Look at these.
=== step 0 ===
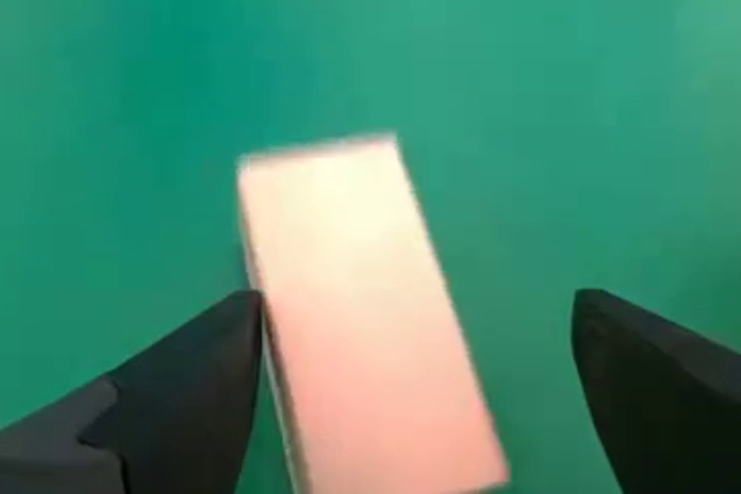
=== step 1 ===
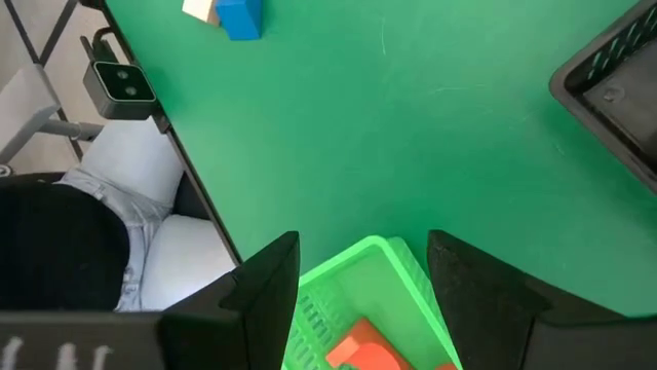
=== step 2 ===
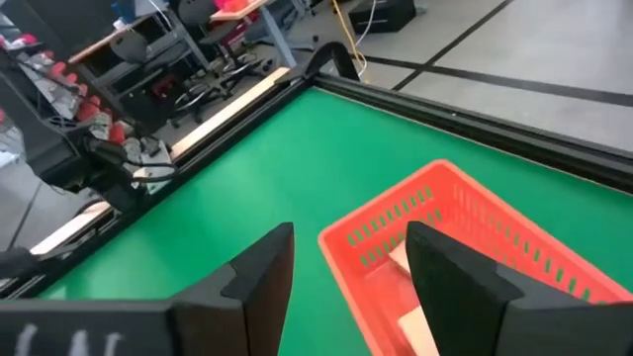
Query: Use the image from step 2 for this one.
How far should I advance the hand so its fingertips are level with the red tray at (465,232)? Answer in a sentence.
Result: Moving straight along its axis, the tool tip reaches the level of the red tray at (465,232) after 0.11 meters.
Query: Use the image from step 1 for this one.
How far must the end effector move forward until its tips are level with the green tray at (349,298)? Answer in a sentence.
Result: The gripper's remaining advance to be level with the green tray at (349,298) is 0.10 meters.
